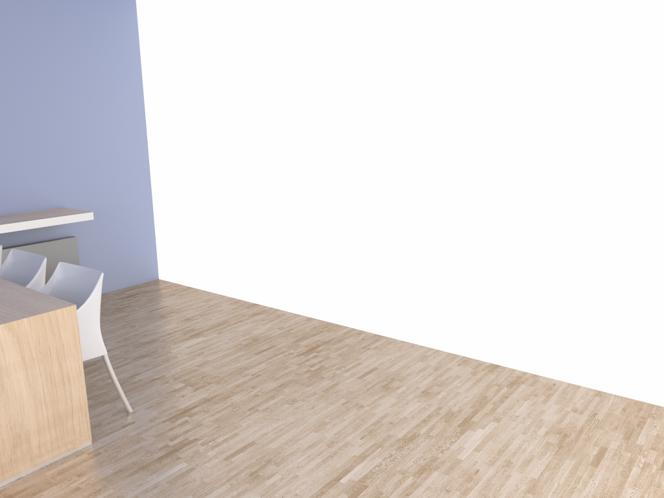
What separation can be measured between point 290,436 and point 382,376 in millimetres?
852

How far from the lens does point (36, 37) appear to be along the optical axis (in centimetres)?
461

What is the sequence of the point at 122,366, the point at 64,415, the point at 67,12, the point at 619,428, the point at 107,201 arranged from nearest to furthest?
the point at 64,415, the point at 619,428, the point at 122,366, the point at 67,12, the point at 107,201

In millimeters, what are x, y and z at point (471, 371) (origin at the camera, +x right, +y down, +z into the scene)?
(867, 762, 3583)

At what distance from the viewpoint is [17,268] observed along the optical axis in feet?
11.7

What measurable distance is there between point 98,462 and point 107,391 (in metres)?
0.75

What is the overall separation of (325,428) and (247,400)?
55 centimetres

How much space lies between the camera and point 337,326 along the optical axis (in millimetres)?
4401

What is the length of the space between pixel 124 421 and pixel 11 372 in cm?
74

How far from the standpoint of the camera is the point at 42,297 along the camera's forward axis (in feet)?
9.17

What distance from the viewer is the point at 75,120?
4.95 meters

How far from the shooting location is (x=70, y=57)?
484cm

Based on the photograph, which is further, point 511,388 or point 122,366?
point 122,366

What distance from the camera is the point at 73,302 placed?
3.18 meters

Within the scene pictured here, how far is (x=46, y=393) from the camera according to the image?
103 inches

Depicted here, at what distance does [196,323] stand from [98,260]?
4.58 feet

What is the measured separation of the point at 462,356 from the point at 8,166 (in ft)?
12.4

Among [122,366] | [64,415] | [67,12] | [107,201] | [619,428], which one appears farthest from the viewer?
[107,201]

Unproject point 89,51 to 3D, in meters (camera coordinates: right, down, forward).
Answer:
(-2.10, -1.70, 4.96)

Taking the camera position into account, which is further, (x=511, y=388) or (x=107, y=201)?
(x=107, y=201)

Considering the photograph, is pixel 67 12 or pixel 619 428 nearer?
pixel 619 428

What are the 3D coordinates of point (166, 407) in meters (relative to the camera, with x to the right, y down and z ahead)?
(-0.92, 0.88, 3.18)

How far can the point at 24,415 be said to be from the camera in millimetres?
2545
